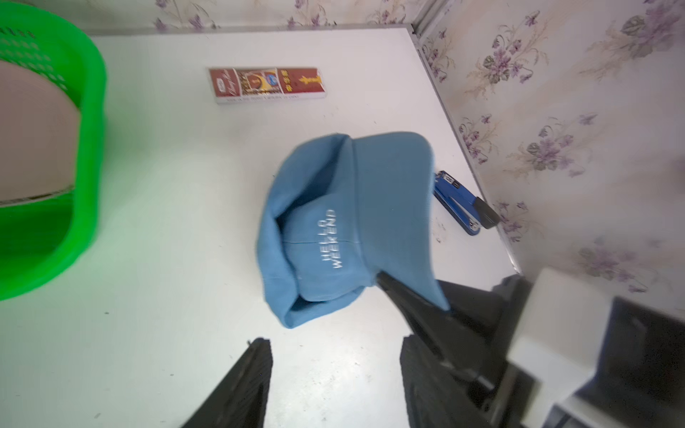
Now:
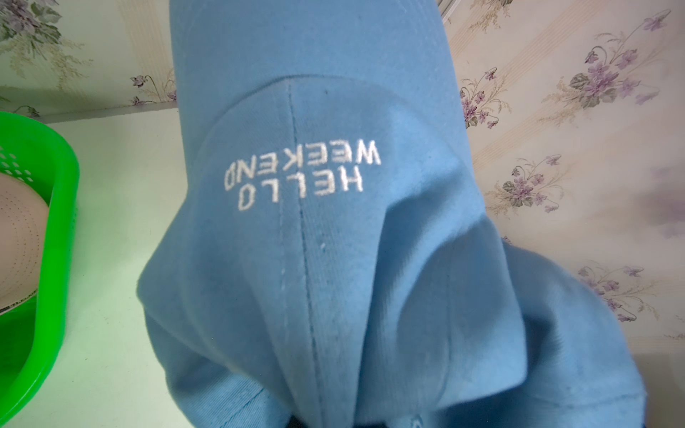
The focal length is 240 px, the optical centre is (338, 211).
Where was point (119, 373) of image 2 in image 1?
[144, 269]
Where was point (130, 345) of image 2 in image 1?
[154, 248]
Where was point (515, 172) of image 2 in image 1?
[542, 133]
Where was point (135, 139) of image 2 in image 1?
[157, 60]
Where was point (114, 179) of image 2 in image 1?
[138, 98]
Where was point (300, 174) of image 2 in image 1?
moved
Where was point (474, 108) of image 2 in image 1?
[508, 60]
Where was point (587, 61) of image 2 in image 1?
[645, 2]
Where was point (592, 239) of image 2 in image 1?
[615, 207]
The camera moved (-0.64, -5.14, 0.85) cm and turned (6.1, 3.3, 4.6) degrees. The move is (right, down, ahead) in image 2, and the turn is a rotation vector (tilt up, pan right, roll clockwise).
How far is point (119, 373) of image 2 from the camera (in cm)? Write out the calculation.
Same point in image 1: (144, 269)
Lens distortion: small, but non-square pixels can throw off triangulation
Estimated depth ≈ 27.2 cm
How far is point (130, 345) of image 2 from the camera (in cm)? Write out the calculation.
Same point in image 1: (154, 248)
Lens distortion: small, but non-square pixels can throw off triangulation
Estimated depth ≈ 28.3 cm
